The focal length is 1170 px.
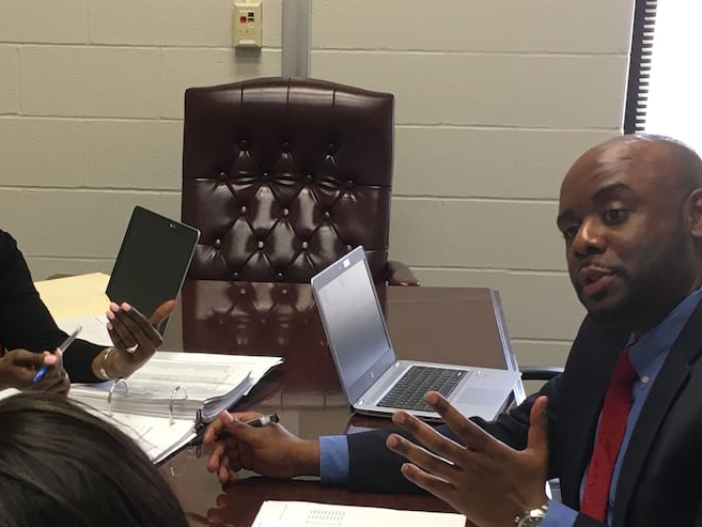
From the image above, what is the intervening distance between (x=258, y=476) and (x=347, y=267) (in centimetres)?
52

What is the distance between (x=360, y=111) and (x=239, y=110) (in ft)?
1.08

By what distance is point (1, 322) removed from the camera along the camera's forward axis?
2.20 m

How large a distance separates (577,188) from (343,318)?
57 cm

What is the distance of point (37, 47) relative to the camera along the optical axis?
352cm

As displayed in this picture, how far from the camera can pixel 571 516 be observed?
124cm

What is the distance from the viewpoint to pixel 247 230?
3217 millimetres

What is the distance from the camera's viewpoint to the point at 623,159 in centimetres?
146

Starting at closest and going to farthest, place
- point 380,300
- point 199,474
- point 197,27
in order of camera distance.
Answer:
point 199,474
point 380,300
point 197,27

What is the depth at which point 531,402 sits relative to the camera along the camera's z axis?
1750 mm

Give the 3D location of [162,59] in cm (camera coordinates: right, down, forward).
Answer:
(-56, -61, 353)

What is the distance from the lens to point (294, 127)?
10.6 feet

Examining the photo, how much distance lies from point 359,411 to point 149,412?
342 mm

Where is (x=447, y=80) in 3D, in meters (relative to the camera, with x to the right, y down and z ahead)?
(0.29, -0.54, 3.56)

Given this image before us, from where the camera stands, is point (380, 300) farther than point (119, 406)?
Yes

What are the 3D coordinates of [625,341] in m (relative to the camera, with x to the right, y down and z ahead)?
(0.36, 0.10, 1.57)

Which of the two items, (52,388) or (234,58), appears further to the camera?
(234,58)

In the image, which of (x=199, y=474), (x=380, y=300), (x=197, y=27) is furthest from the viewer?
(x=197, y=27)

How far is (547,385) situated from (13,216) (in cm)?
235

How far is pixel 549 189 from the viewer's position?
3600mm

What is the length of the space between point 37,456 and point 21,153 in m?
3.16

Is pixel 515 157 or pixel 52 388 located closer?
pixel 52 388

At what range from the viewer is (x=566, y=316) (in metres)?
3.70
